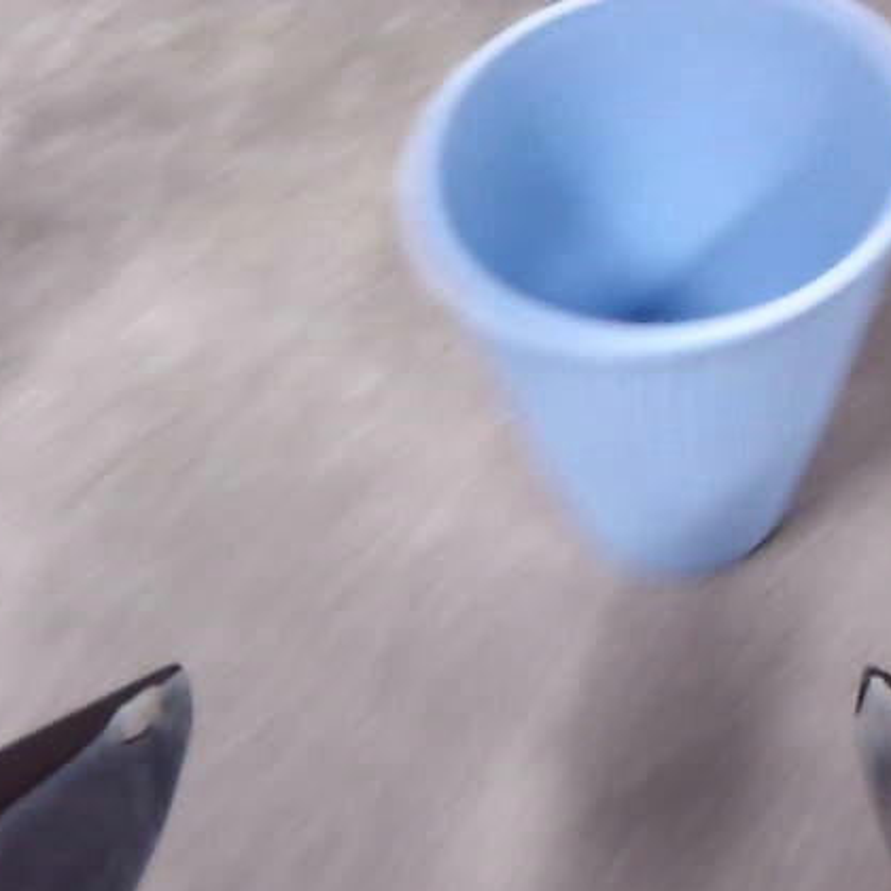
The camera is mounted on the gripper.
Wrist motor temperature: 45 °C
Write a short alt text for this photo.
An empty cup seen from above between two gripper fingertips, over a blurred greyish surface.
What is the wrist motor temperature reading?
45 °C
Is the cup located at x=673, y=255 inside 80 mm of the manipulator's finger tips? (Y/N)
N
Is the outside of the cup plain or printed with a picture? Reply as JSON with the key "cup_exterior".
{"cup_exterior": "plain"}
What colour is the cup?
Light blue
